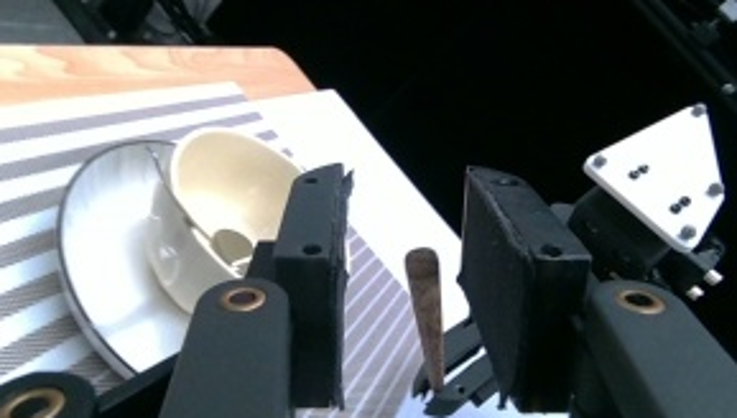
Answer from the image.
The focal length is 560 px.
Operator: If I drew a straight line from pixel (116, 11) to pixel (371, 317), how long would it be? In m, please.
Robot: Estimated: 1.472 meters.
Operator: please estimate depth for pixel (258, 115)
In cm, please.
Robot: About 51.3 centimeters.
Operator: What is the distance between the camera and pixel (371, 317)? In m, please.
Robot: 0.449 meters from the camera.
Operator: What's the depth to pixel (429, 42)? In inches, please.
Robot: Around 53.0 inches.
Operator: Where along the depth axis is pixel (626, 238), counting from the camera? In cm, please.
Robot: It's about 24.1 centimeters away.
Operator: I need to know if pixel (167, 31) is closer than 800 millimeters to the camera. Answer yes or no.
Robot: no
